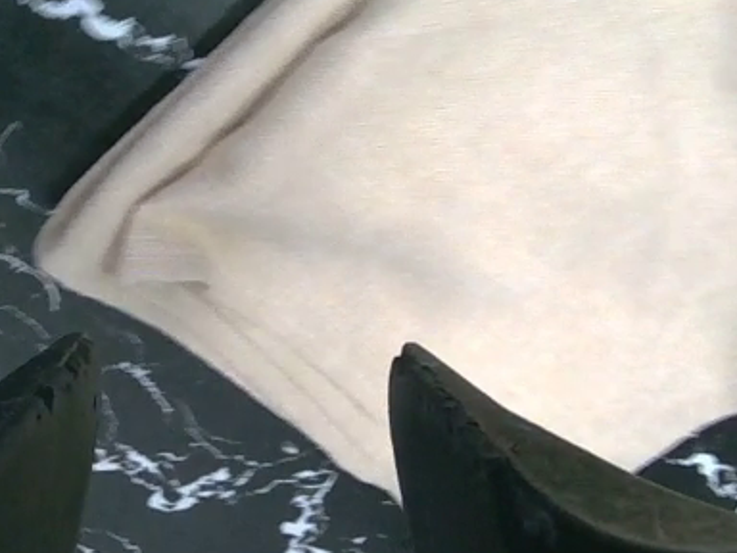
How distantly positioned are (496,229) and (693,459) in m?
0.174

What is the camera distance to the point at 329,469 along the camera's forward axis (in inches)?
12.68

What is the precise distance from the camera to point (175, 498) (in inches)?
12.02

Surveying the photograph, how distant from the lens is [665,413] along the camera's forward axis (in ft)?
1.177

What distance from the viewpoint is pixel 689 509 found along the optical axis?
81 mm

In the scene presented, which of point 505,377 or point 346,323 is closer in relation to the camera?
point 346,323

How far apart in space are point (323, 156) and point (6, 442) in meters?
0.169

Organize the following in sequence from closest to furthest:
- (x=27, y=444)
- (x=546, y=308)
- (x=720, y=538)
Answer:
(x=720, y=538)
(x=27, y=444)
(x=546, y=308)

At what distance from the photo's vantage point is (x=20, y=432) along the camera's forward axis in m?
0.094

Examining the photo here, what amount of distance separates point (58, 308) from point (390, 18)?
5.19 inches

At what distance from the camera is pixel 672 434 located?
36.8 centimetres

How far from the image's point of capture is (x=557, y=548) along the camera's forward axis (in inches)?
2.78

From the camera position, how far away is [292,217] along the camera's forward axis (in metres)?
0.255

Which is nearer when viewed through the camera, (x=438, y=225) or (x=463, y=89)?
(x=463, y=89)

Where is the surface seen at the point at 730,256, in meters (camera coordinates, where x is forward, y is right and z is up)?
(0.322, 0.130, 0.008)

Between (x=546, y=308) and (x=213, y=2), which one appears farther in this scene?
(x=546, y=308)

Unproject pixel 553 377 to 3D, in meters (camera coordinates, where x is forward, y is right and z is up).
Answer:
(0.325, 0.068, -0.038)

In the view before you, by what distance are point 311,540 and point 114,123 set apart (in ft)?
0.641

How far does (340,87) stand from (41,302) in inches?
4.40

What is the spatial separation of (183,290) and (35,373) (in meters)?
0.140

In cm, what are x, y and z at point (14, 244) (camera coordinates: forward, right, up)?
(23.3, -10.4, 0.9)

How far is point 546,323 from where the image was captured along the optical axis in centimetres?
31.0

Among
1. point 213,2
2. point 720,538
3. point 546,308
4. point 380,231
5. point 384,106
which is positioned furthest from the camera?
point 546,308
